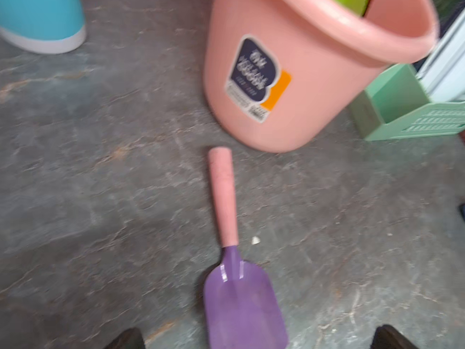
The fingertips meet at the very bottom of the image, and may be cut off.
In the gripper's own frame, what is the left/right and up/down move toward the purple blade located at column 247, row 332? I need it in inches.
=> Shift 0.4 inches left and 4.4 inches down.
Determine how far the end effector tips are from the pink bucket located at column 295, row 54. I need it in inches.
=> About 7.3 inches straight-line.
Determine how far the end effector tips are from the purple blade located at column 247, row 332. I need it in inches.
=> About 5.6 inches straight-line.
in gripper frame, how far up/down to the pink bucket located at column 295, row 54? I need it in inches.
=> It's 3.9 inches up.
